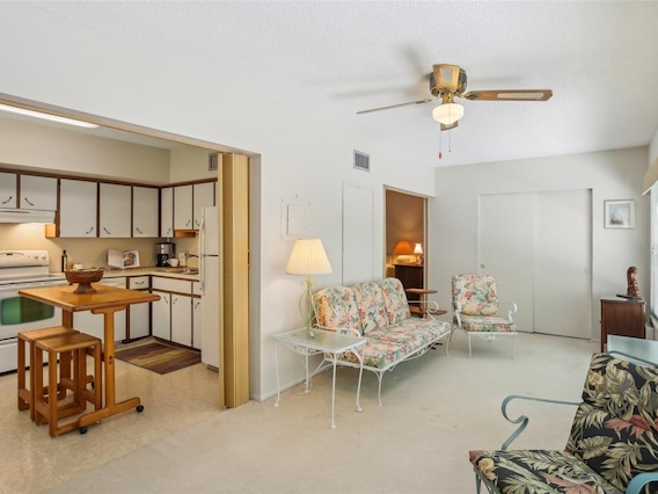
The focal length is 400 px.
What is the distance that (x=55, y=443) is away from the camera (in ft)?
8.75

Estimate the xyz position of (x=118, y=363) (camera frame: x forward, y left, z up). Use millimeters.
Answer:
(4332, 2306, -1277)

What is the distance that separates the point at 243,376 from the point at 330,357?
761 millimetres

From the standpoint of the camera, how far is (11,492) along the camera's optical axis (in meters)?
2.15

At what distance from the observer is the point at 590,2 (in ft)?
6.67

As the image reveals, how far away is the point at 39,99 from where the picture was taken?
2.07 metres

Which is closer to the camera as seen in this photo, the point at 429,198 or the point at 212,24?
the point at 212,24

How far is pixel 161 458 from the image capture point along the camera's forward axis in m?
2.49

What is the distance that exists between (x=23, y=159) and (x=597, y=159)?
22.9 ft

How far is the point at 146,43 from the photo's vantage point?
2.47 m

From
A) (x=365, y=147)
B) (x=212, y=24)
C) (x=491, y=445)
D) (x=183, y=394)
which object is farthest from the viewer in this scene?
(x=365, y=147)

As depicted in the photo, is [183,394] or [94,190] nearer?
[183,394]

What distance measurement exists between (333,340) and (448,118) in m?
1.92

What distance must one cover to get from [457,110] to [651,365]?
184 cm

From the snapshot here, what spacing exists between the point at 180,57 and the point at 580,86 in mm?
2994

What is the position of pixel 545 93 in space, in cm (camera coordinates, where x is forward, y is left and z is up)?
(255, -138, 98)

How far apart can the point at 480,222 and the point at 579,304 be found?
1.79 m

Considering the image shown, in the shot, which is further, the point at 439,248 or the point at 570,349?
the point at 439,248

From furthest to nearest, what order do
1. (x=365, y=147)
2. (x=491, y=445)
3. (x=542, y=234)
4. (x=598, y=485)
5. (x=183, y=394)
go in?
(x=542, y=234) > (x=365, y=147) > (x=183, y=394) > (x=491, y=445) > (x=598, y=485)

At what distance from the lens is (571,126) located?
423cm

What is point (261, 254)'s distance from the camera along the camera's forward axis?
11.1ft

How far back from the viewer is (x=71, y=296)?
311 centimetres

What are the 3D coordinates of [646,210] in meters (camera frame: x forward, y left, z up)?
(5.11, -4.05, 0.46)
